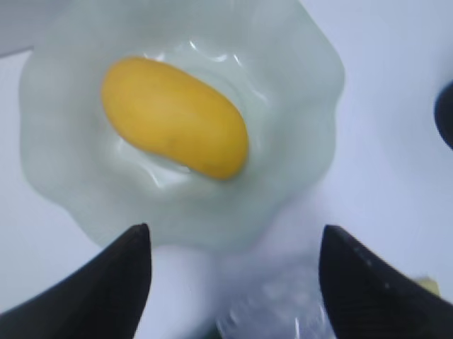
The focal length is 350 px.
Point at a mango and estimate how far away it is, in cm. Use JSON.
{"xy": [164, 111], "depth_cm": 22.3}
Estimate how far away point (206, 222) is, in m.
0.26
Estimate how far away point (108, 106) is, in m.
0.23
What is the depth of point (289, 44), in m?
0.25
